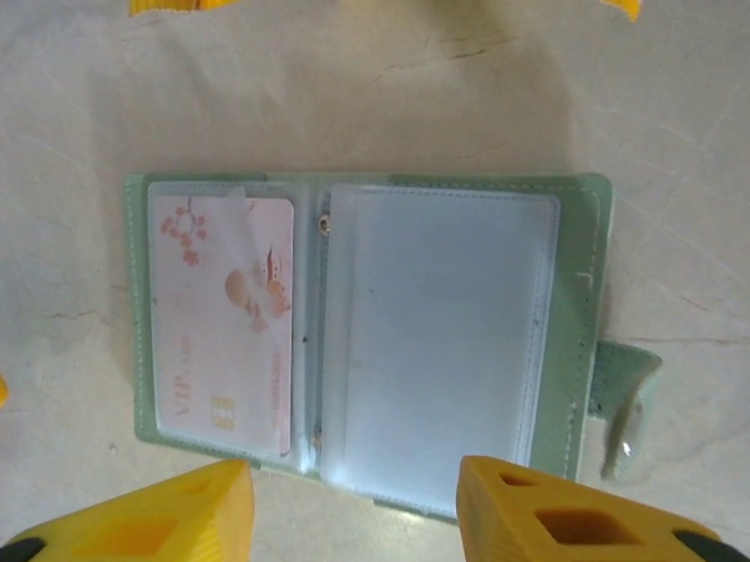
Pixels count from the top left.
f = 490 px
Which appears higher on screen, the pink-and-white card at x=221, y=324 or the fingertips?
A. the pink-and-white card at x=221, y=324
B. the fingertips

A

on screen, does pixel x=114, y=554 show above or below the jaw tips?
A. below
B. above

A

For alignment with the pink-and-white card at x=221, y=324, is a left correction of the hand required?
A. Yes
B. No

A

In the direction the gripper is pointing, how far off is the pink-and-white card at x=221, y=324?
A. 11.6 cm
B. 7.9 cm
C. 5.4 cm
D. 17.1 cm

B

